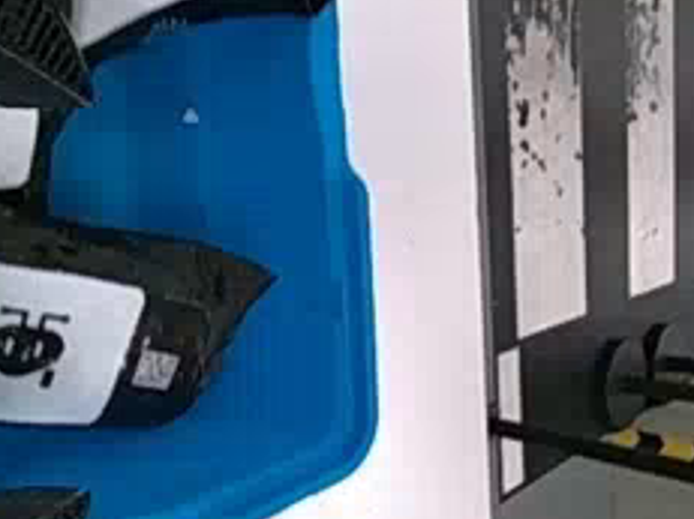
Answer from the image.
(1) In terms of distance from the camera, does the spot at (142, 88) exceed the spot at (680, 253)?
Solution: No.
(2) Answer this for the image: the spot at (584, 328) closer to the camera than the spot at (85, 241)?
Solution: No.
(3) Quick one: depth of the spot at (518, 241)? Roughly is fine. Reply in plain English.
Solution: 1.8 m from the camera.
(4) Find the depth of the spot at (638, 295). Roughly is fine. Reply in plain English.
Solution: Roughly 2.4 m.
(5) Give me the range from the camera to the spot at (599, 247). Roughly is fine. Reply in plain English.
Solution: The depth is 2.2 m.
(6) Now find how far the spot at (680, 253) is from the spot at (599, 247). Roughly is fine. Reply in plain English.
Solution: Somewhere around 0.7 m.
